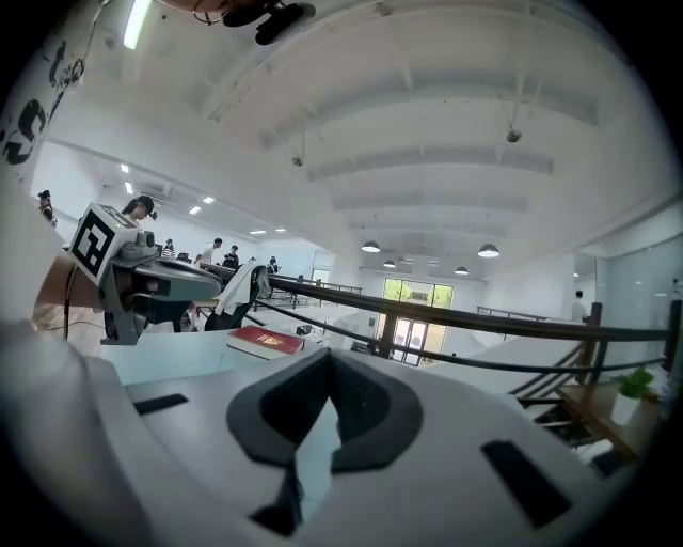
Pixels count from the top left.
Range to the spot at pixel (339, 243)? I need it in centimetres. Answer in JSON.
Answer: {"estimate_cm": 592.7}
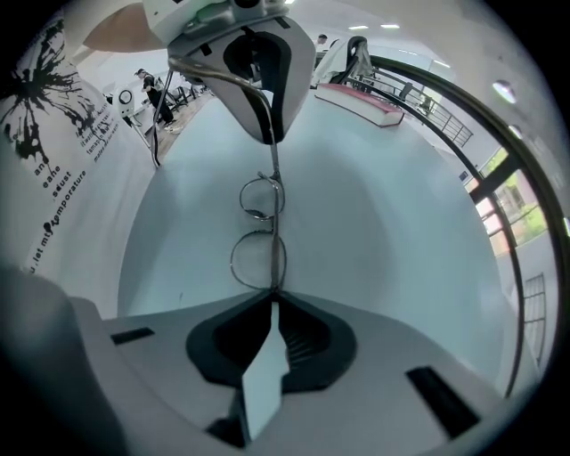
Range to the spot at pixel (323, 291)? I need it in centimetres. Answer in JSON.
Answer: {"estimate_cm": 12.2}
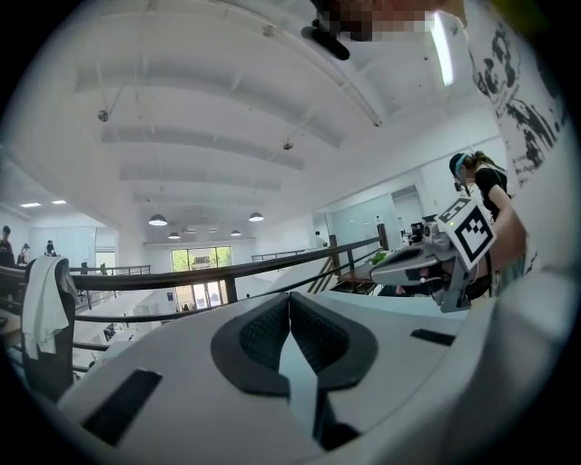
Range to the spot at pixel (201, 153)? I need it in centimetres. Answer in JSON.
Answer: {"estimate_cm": 304.8}
